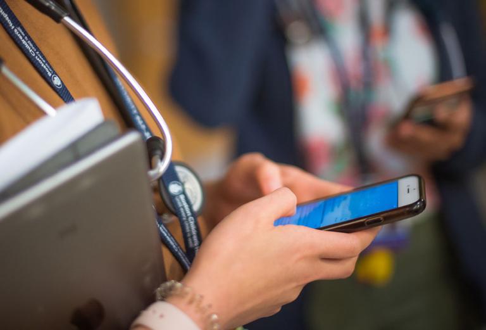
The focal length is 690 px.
Query: So how far is the black phone case at column 384, row 215 from the stethoscope chest piece at column 188, row 187?
Options: 20.7 centimetres | 14.3 centimetres | 30.0 centimetres
Result: 14.3 centimetres
Query: Give the true size of the stethoscope chest piece at column 188, row 187 along its longest axis.
Options: 18.7 centimetres | 4.4 centimetres | 38.5 centimetres | 9.1 centimetres
Result: 4.4 centimetres
